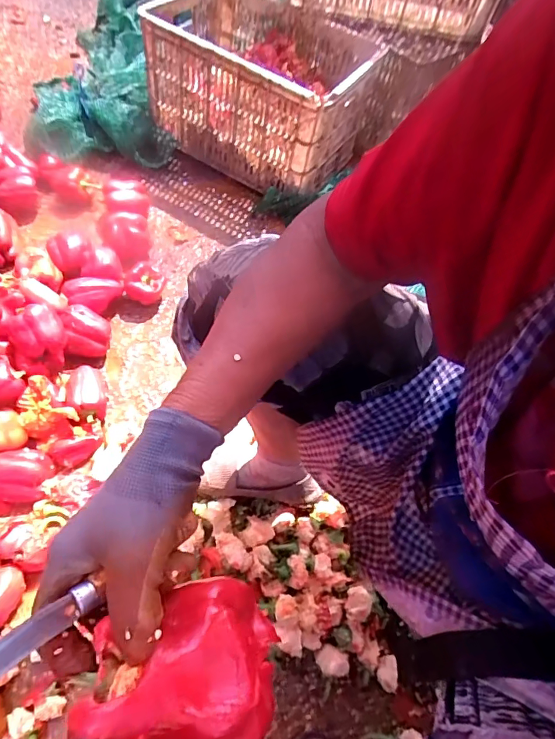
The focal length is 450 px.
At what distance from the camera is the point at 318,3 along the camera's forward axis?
3.641 feet

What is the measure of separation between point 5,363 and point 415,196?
0.752m

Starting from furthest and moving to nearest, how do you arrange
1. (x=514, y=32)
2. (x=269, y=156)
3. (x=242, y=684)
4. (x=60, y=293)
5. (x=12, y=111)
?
(x=12, y=111)
(x=269, y=156)
(x=60, y=293)
(x=242, y=684)
(x=514, y=32)

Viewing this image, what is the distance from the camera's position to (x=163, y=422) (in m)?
0.286

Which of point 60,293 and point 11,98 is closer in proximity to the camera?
point 60,293

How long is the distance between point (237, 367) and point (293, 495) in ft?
1.451

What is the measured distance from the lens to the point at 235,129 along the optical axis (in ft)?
3.658

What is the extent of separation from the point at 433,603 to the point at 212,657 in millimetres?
233

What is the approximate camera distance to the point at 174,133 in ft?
3.913

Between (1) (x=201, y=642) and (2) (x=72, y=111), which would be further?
(2) (x=72, y=111)

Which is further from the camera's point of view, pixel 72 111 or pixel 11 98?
pixel 11 98

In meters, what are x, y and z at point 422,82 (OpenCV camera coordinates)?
(0.373, -0.743, 1.168)

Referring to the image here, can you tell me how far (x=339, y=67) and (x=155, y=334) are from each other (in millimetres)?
868

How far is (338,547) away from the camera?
0.704 metres

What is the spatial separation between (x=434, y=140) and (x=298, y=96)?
0.833m

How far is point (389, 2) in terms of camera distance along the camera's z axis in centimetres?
110.0

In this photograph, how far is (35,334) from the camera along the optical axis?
2.442ft

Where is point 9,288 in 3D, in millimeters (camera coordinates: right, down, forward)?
(-487, -147, 796)

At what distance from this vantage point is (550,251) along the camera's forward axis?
217 mm

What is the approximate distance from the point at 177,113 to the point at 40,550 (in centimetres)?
107.3

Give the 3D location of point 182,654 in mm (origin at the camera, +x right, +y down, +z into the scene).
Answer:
(-57, 169, 270)

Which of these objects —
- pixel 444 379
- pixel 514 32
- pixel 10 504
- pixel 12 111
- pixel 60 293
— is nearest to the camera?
pixel 514 32

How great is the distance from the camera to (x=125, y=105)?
1.168 m
